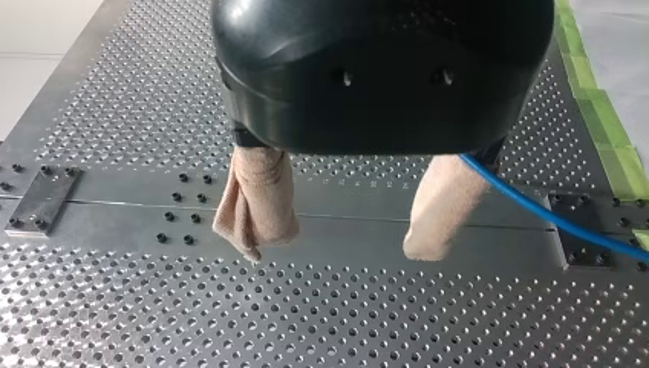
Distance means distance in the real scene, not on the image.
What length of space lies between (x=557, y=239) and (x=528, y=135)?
0.573ft

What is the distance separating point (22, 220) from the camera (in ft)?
1.757

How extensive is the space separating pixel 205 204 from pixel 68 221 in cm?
15.7

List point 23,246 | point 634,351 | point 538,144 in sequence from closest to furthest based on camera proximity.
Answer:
point 634,351
point 23,246
point 538,144

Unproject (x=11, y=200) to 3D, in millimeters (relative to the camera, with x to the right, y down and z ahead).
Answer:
(-383, 2, 560)

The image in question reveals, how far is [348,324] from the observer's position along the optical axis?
0.466 meters

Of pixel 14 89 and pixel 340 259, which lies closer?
pixel 340 259

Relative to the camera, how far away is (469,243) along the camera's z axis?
1.740 ft

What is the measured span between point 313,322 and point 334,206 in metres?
0.150

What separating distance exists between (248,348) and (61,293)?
0.681 feet

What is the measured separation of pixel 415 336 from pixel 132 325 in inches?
11.03

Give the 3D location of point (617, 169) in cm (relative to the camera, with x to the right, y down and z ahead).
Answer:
(37.2, -3.7, 60.3)

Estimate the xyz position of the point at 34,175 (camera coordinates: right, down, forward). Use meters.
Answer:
(-0.371, -0.029, 0.585)

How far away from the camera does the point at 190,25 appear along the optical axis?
0.804 metres

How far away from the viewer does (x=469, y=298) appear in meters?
0.487

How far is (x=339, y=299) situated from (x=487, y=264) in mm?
169

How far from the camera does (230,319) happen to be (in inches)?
18.40

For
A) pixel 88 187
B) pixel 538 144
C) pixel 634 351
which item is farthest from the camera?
pixel 538 144

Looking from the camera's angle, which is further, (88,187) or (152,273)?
(88,187)

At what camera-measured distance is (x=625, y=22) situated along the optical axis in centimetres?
84.2

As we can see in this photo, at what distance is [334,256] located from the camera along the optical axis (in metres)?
0.516

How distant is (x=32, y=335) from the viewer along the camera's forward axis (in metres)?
0.455
